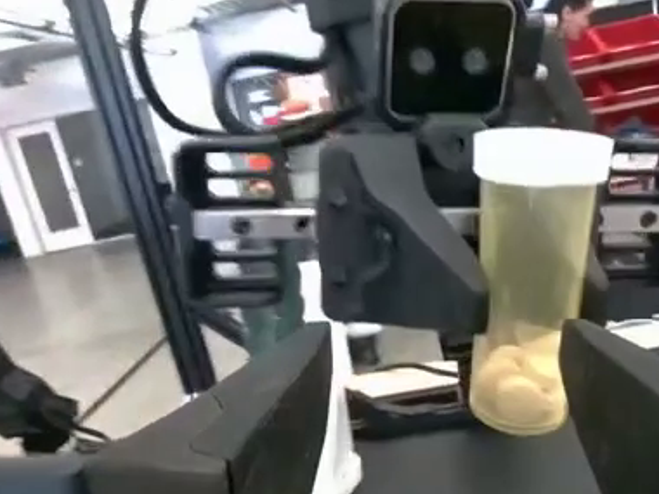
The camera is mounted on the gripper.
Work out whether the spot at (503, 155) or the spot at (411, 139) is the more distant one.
I think the spot at (411, 139).
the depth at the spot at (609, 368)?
Close to 8.1 cm.
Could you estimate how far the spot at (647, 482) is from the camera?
Approximately 7.2 cm.
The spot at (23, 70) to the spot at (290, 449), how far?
575.2 cm or so.
